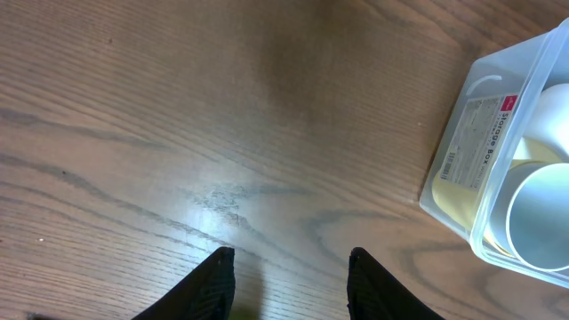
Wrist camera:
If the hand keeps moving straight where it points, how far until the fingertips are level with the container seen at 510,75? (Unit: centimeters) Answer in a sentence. The remaining forward travel before the fingers are even with the container seen at 510,75 is 15.0 cm.
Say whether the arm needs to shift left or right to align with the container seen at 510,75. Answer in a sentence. From the hand's current position, the container seen at 510,75 is to the right.
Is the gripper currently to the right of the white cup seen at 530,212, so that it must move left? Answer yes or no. no
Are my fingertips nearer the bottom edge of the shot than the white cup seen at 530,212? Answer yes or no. Yes.
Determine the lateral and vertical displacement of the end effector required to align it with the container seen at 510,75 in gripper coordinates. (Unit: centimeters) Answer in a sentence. The gripper should go 16.8 cm to the right and 3.7 cm up.
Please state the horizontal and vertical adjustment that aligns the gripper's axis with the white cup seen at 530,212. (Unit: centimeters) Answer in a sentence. It's 17.9 cm to the right and 5.3 cm down in the gripper's frame.
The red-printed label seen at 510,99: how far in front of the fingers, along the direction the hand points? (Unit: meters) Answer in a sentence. The approach depth from the fingertips to the red-printed label seen at 510,99 is about 0.130 m.
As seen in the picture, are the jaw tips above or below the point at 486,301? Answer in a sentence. The jaw tips appear above the point at 486,301 in the picture.
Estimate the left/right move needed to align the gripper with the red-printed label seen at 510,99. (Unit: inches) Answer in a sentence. The left-right offset of the red-printed label seen at 510,99 with respect to the end effector is 6.2 in to the right.
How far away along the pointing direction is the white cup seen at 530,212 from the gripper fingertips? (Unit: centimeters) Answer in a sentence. Along where the gripper points, the separation between its tips and the white cup seen at 530,212 is 10.2 cm.
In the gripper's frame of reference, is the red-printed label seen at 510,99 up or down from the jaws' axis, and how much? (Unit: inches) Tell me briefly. Move the gripper 0.9 in up.
